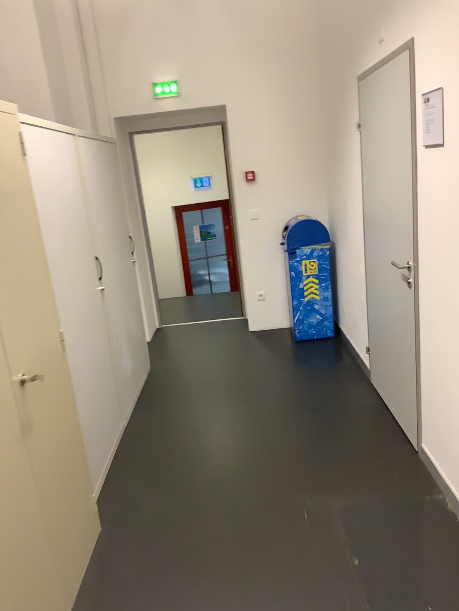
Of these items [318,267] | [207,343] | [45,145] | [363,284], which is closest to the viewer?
[45,145]

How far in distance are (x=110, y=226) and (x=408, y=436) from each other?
2.45 metres

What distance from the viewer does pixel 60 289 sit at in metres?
2.32

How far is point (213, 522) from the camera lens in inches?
91.8

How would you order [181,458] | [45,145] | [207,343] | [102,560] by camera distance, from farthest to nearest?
1. [207,343]
2. [181,458]
3. [45,145]
4. [102,560]

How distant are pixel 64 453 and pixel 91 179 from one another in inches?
72.2

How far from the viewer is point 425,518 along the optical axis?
2.22 metres

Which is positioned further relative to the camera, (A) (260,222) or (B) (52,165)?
(A) (260,222)

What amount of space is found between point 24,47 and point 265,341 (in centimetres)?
303

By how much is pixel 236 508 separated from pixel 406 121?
1.96 meters

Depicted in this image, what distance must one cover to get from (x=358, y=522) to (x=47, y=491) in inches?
51.9

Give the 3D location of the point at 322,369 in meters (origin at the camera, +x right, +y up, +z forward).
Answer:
(0.73, -0.55, 3.95)

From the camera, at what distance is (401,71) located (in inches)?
88.8

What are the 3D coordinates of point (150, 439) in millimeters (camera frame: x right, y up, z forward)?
(-478, -864, 3125)

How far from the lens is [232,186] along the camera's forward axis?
4691 millimetres

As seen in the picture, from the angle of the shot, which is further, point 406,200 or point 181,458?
point 181,458

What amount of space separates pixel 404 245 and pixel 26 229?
1754 millimetres

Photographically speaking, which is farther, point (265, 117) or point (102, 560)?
point (265, 117)

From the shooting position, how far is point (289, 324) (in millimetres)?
4965

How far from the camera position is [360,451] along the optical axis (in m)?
2.76

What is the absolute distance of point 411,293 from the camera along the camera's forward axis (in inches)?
96.5

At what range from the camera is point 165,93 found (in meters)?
4.47

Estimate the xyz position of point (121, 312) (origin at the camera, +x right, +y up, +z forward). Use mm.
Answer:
(-774, -101, 3697)
